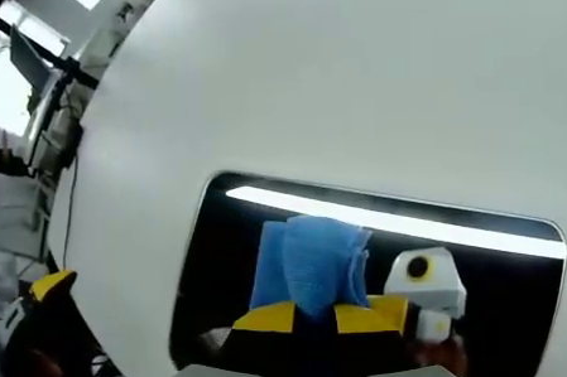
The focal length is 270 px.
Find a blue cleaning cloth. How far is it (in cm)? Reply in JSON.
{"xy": [313, 257], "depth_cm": 10.6}
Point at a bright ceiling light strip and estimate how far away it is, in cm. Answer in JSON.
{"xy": [431, 230], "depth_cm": 11.8}
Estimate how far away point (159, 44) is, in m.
0.35
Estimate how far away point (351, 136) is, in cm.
15.8
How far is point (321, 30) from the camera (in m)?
0.20
